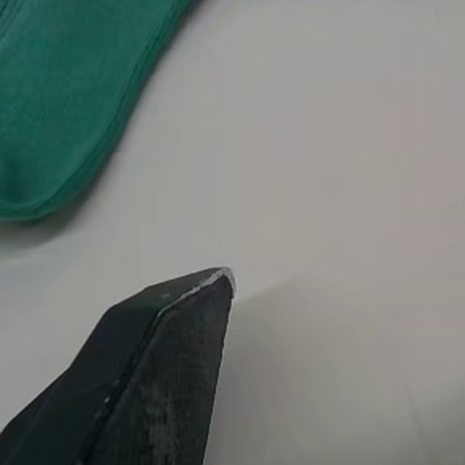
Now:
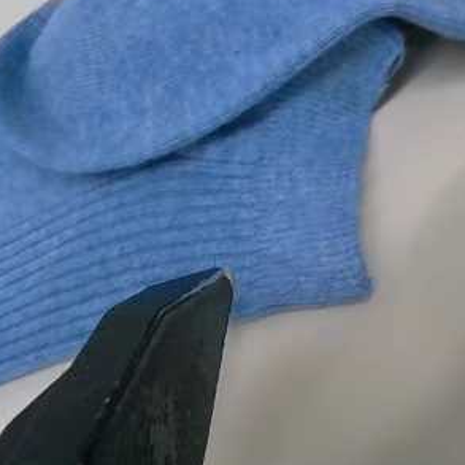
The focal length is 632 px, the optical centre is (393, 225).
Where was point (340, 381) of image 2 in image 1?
[372, 20]
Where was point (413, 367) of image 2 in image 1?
[422, 21]
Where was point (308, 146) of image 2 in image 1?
out of view
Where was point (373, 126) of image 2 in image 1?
out of view
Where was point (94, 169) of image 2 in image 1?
out of view
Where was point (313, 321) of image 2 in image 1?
out of view
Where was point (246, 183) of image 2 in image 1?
out of view
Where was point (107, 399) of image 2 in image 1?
on the gripper
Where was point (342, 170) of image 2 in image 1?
out of view
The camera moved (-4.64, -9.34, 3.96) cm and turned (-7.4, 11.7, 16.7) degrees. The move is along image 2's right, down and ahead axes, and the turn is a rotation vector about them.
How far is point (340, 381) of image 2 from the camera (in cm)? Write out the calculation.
Same point in image 1: (372, 20)
Lens distortion: small
Without the rotation = (372, 20) rotated by (7.4, -11.7, -16.7) degrees = (160, -48)
Disparity in y = -48 - 381 = -429 px
Pixels from centre = -48 - 225 = -273 px
Depth = (focal length * move down - pixels from centre * move ahead) / disparity = (632 * (-9.34) - (-273) * 3.96) / (-429) = (-5902.88 - (-1081.08)) / (-429) = -4821.8 / (-429) = 11.2 cm
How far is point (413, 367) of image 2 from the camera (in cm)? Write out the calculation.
Same point in image 1: (422, 21)
Lens distortion: small
Without the rotation = (422, 21) rotated by (7.4, -11.7, -16.7) degrees = (214, -59)
Disparity in y = -59 - 367 = -426 px
Pixels from centre = -59 - 225 = -284 px
Depth = (focal length * move down - pixels from centre * move ahead) / disparity = (632 * (-9.34) - (-284) * 3.96) / (-426) = (-5902.88 - (-1124.64)) / (-426) = -4778.24 / (-426) = 11.2 cm
